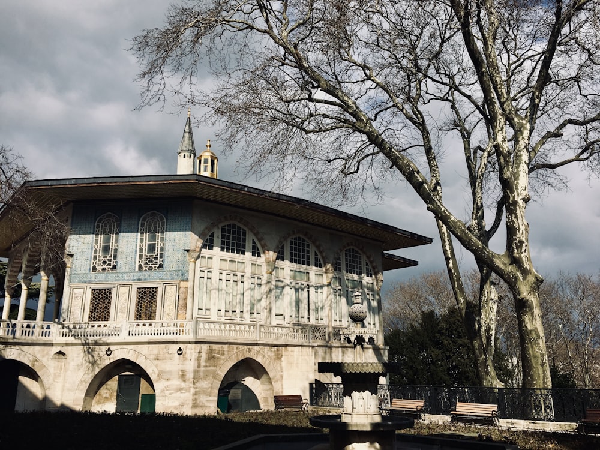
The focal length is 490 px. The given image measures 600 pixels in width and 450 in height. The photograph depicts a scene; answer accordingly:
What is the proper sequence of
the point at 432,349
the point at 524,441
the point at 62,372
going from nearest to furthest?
the point at 524,441 → the point at 62,372 → the point at 432,349

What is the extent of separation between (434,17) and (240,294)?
41.4 ft

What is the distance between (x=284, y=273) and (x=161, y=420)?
10.0 metres

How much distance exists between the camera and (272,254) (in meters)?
21.5

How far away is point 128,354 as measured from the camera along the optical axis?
55.5 feet

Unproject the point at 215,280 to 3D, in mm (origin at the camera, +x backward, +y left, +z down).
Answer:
(-19734, 3418, 2250)

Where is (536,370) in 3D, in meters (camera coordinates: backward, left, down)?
(-11.61, -5.63, 3.47)

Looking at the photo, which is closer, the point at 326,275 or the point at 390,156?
the point at 390,156

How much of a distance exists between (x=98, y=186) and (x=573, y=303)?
32227 mm

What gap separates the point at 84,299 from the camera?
1912 centimetres

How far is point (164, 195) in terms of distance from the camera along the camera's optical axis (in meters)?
19.6

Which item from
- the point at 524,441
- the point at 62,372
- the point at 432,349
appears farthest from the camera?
the point at 432,349

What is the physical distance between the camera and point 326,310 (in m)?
23.0

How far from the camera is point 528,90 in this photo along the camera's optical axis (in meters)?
15.8

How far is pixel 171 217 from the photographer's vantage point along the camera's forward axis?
775 inches

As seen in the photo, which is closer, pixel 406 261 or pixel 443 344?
pixel 443 344

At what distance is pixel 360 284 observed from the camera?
2520cm

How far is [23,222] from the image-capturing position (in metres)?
20.9

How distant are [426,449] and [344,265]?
50.6ft

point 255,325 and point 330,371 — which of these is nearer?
point 330,371

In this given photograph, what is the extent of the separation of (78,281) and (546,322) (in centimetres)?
3126

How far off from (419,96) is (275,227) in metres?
9.08

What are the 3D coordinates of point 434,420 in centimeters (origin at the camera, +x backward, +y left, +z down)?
(-1393, -384, 561)
